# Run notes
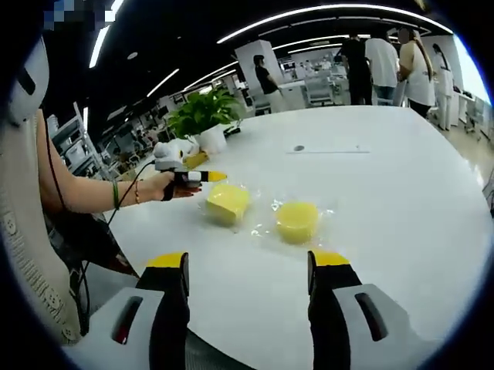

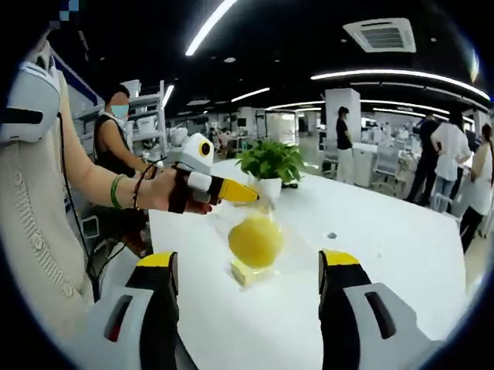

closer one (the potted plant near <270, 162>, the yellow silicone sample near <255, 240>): yellow silicone sample
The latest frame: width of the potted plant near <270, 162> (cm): 29
